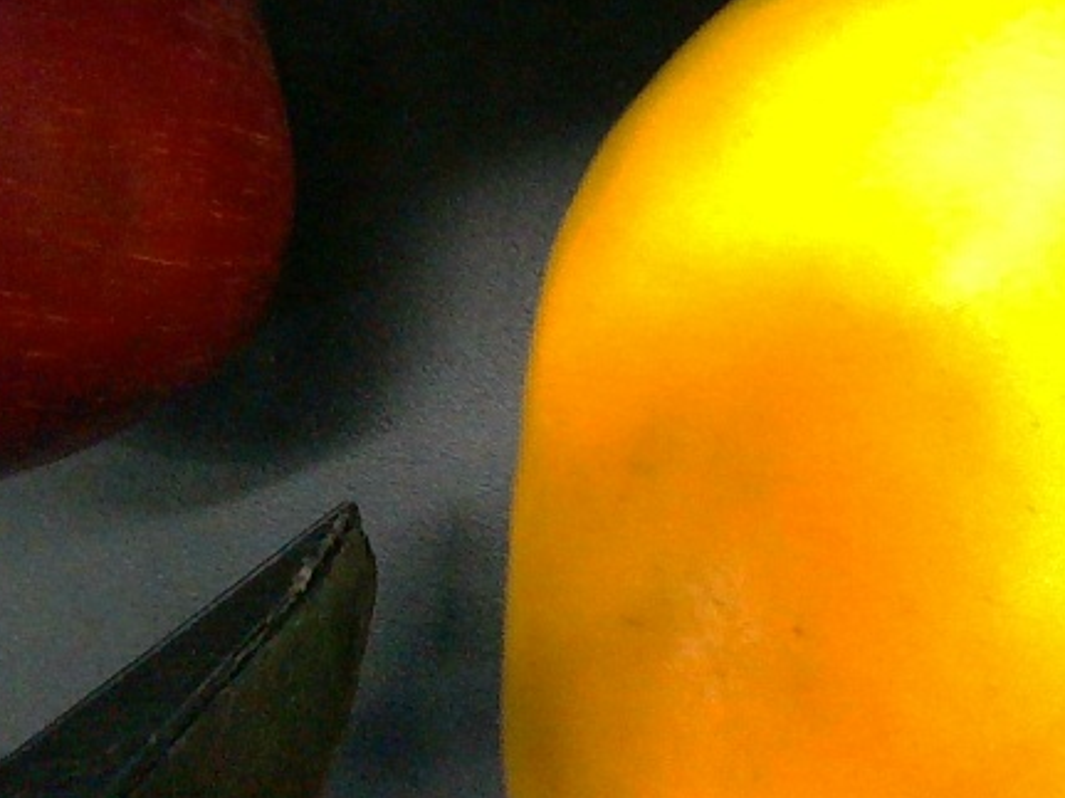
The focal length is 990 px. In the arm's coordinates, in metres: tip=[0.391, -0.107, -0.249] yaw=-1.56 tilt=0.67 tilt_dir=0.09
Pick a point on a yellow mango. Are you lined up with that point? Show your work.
Yellow mango: pixel (873, 445)
Where the gripper would land if lowered vertically: (752, 528)
Gap right in the image: about 0.007 m
Gap up in the image: about 0.009 m
Image right, in the arm's axes = (cos(yaw), sin(yaw)) = (cos(-1.56), sin(-1.56)) = (0.011, -1.000)
Image up, in the arm's axes = (-sin(yaw), cos(yaw)) = (1.000, 0.011)
Move = gap right * image right + gap up * image up = 0.007 * (0.011, -1.000) + 0.009 * (1.000, 0.011) = (0.009, -0.007) m
Goal = tip + move = (0.391, -0.107) + (0.009, -0.007) = (0.400, -0.114) m
Distance to move = sqrt(0.009^2 + (-0.007)^2) = 0.011 m
Lined up (within 0.02 m)? 0.011 < 0.02, so yes
